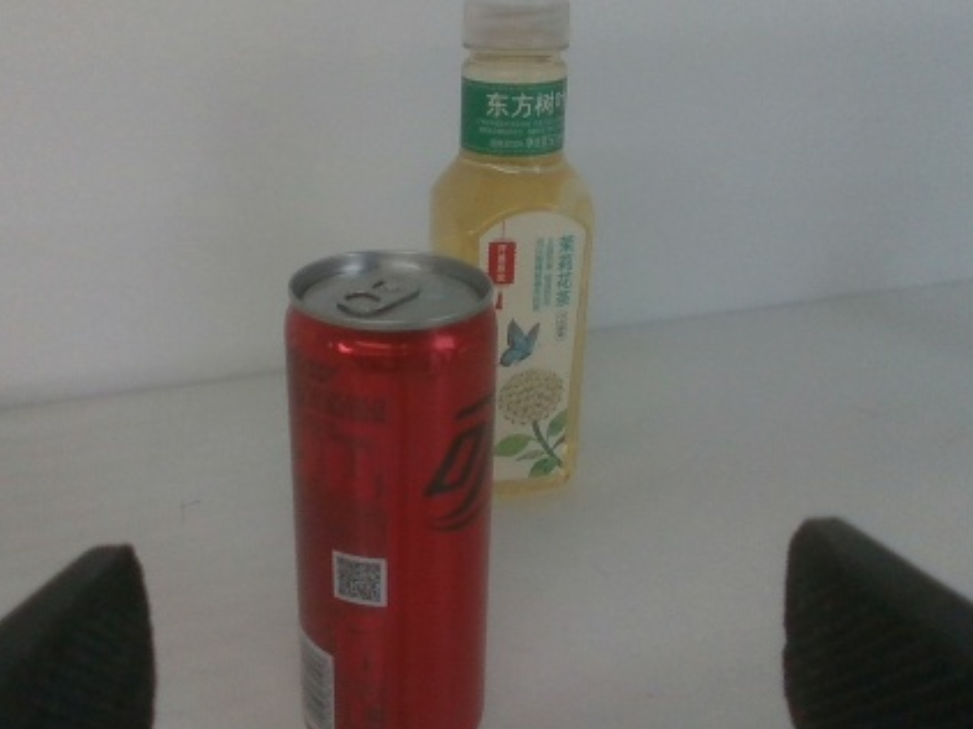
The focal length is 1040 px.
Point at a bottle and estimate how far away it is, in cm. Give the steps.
Pixel: (510, 194)
Opposite edges: (432, 242), (591, 242)
Span in the image = 591 - 432 = 159 px
True span: about 6.3 cm
Depth = focal length * true span / span in the image = 1040 * 6.3 / 159 = 41.2 cm
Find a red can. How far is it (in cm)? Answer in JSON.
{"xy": [390, 321], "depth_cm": 25.2}
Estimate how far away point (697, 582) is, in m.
0.431
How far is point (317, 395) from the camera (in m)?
0.261
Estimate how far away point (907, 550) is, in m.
0.452
